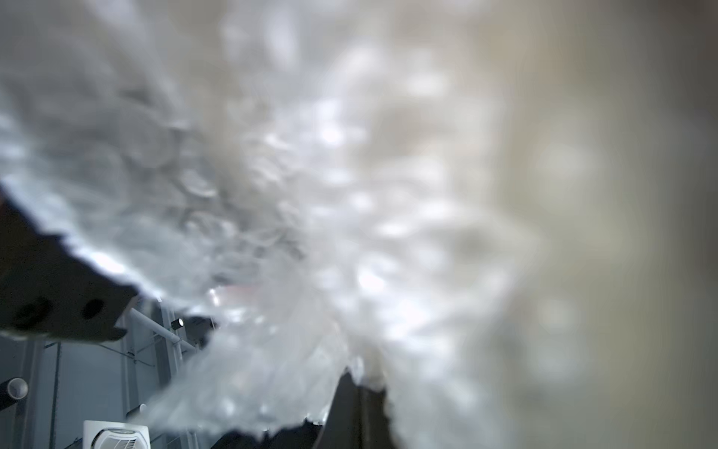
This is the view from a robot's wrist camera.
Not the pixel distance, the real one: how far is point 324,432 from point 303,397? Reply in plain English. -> I get 40 millimeters.
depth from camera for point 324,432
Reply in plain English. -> Looks like 61 millimeters.
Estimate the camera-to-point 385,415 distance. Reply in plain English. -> That's 65 millimeters.
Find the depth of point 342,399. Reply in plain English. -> About 70 millimeters from the camera.
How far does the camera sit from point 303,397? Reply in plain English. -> It's roughly 96 millimeters from the lens.
